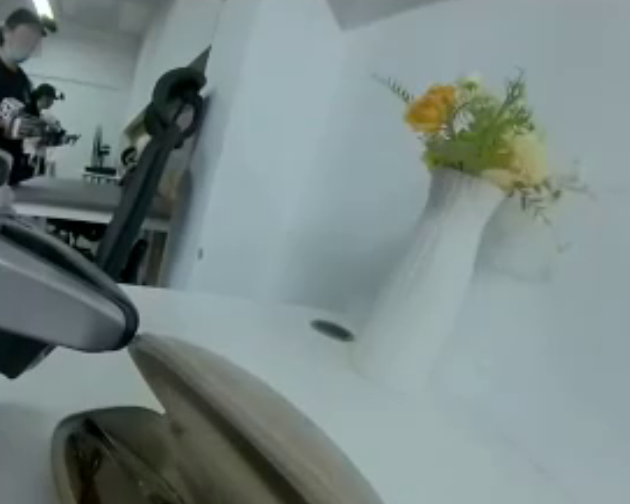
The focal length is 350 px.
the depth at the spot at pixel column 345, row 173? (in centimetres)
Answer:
About 73.6 centimetres
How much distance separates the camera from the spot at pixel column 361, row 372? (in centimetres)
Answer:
About 39.1 centimetres
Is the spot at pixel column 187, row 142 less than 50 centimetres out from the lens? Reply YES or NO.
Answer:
NO
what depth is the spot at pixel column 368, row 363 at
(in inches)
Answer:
About 15.3 inches
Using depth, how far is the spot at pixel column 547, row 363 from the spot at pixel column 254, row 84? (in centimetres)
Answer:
About 73.4 centimetres
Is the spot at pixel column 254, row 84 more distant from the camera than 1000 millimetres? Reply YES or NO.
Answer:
NO
